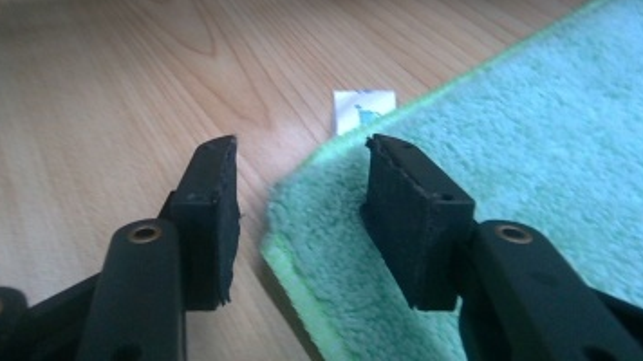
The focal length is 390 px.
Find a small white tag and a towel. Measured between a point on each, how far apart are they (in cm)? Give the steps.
Small white tag: pixel (362, 105), depth ~ 13.3 cm
Towel: pixel (535, 129), depth ~ 12.5 cm
Gap in the image plane ~ 5.4 cm
Depth gap = 13.3 - 12.5 = 0.8 cm
Distance = sqrt(gap in the image plane**2 + depth gap**2) = sqrt(5.4**2 + 0.8**2) = 5.5 cm
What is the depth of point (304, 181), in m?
0.117
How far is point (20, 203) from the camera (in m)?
0.118
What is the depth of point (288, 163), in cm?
12.2
